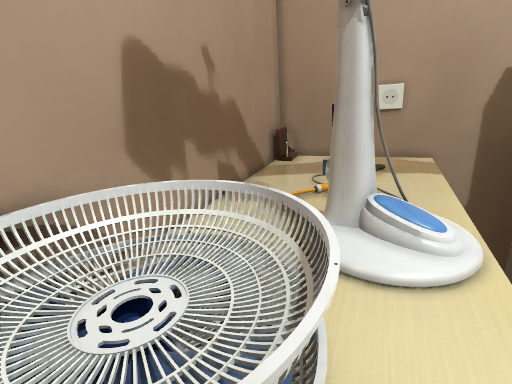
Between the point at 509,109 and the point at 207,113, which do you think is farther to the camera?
the point at 509,109

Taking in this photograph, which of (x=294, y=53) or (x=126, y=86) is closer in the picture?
(x=126, y=86)

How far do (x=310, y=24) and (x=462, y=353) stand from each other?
1098 mm

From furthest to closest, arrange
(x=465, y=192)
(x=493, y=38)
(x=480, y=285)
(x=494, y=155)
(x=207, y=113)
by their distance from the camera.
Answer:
1. (x=465, y=192)
2. (x=494, y=155)
3. (x=493, y=38)
4. (x=207, y=113)
5. (x=480, y=285)

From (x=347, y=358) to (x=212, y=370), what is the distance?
0.159 meters

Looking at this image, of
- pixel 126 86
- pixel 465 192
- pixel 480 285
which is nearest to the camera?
pixel 480 285

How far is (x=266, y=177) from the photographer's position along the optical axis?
3.077 feet

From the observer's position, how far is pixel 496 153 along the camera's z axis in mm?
980

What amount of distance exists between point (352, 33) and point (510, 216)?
100.1 centimetres

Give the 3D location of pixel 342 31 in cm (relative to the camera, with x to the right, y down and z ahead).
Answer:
(12.8, -23.8, 43.7)

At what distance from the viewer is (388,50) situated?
100.6 cm

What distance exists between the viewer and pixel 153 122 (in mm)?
553

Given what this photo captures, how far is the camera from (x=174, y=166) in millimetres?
618

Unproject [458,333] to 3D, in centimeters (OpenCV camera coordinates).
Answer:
(21.3, 14.9, 31.0)

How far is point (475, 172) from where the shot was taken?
1.020 m

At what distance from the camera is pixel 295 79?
1.154 metres

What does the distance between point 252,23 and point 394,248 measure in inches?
31.95

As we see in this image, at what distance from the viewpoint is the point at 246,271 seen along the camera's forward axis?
11.91 inches

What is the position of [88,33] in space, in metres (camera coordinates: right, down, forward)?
(-0.240, -0.227, 0.423)

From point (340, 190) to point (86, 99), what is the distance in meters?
0.418

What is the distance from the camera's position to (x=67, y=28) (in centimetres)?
39.5

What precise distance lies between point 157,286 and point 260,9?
975 millimetres

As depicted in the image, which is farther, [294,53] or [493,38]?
[294,53]
